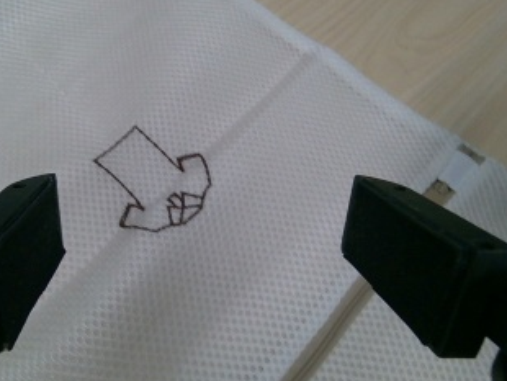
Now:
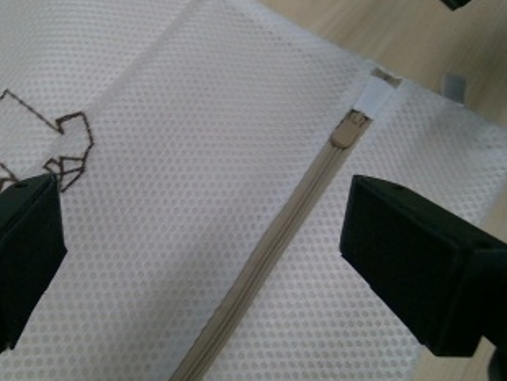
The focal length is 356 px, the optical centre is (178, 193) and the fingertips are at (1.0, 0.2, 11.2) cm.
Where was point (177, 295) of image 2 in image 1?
[270, 335]
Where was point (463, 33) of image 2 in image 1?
out of view
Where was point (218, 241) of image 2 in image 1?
[314, 284]
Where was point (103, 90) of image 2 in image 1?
[219, 136]
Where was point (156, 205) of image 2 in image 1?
[262, 246]
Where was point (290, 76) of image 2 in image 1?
[383, 142]
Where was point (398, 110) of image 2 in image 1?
[480, 185]
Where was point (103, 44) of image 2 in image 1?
[221, 95]
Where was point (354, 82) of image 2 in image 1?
[440, 154]
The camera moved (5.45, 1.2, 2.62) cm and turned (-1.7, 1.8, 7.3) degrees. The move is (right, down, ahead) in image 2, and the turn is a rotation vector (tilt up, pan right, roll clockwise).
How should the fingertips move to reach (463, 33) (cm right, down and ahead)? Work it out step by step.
In image 1: out of view, so can't triangulate
Depth by eye: about 21.7 cm
Right of the camera: about 17.6 cm
Down from the camera: about -9.8 cm
Offset = (right, down, depth) - fingertips = (17.6, -9.8, 21.7) - (1.0, 0.2, 11.2) = (16.6, -10.0, 10.5) cm
Between the fingers? no
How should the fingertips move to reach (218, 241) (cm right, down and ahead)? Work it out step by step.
In image 1: (314, 284)
Lens distortion: small
Without the rotation = (314, 284) rotated by (1.7, -1.8, -7.3) degrees = (310, 255)
Disparity in x = 310 - 218 = 92 px
Pixels from centre = 310 - 178 = 132 px
Depth = (focal length * move right - pixels from centre * move ahead) / disparity = (356 * 5.45 - 132 * 2.62) / 92 = (1940.2 - 345.84) / 92 = 1594.36 / 92 = 17.3 cm
Right of the camera = (x - centre x) * depth / focal length = (218 - 178) * 17.3 / 356 = 1.9 cm
Down from the camera = (y - centre y) * depth / focal length = (241 - 193) * 17.3 / 356 = 2.3 cm
Offset = (right, down, depth) - fingertips = (1.9, 2.3, 17.3) - (1.0, 0.2, 11.2) = (0.9, 2.1, 6.1) cm
Between the fingers? no
